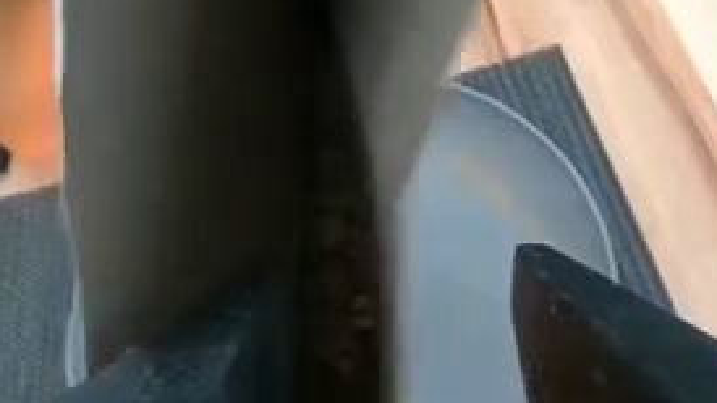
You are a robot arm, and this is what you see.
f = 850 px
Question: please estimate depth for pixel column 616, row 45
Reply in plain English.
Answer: Measured from the camera, pixel column 616, row 45 is 48.2 cm away.

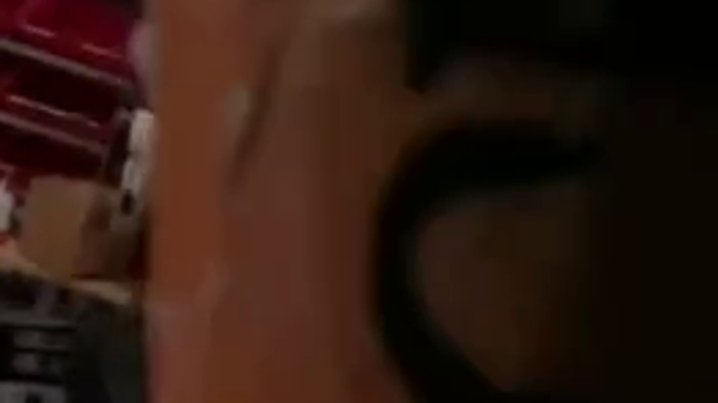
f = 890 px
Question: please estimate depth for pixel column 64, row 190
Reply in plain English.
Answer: Measured from the camera, pixel column 64, row 190 is 256.5 cm away.

